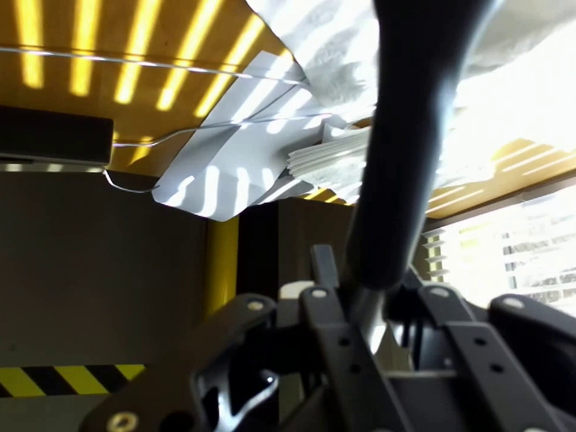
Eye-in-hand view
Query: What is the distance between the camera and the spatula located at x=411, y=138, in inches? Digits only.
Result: 3.8
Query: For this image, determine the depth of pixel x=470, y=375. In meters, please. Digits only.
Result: 0.088
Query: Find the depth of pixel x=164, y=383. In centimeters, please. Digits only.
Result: 9.0
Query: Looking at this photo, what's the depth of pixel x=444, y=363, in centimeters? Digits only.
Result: 10.5
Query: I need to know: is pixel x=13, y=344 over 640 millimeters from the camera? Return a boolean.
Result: True
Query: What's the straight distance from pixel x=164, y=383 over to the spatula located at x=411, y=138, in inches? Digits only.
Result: 2.9
